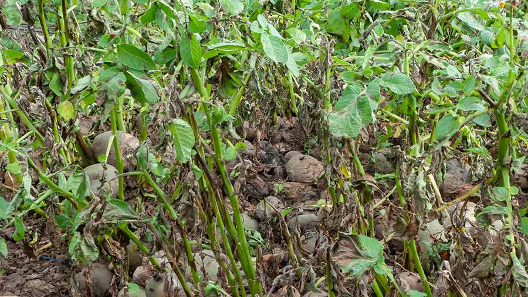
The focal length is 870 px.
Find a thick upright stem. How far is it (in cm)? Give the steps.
Pixel: (117, 154)
Edge pixels: (112, 110), (122, 199)
Size in the image = √((122 - 112)² + (199 - 110)²) = 90 px
Real size ≈ 15.7 cm
Depth = focal length · real size / size in the image = 870 · 15.7 / 90 = 151.8 cm
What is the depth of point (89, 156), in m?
1.883
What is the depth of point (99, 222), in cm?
129.4
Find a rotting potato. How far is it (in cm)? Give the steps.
Pixel: (124, 148)
Edge pixels: (92, 143), (135, 149)
Size in the image = √((135 - 92)² + (149 - 143)²) = 43 px
Real size ≈ 9.4 cm
Depth = focal length · real size / size in the image = 870 · 9.4 / 43 = 190.2 cm
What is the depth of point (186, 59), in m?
1.178
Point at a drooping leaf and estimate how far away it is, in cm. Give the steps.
Pixel: (356, 253)
Edge pixels: (332, 251), (382, 255)
Size in the image = √((382 - 332)² + (255 - 251)²) = 50 px
Real size ≈ 7.2 cm
Depth = focal length · real size / size in the image = 870 · 7.2 / 50 = 125.3 cm
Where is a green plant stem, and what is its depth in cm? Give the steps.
Pixel: (503, 165)
Edge pixels: (500, 107), (513, 247)
Size in the image = √((513 - 500)² + (247 - 107)²) = 141 px
Real size ≈ 20.9 cm
Depth = focal length · real size / size in the image = 870 · 20.9 / 141 = 129.0 cm
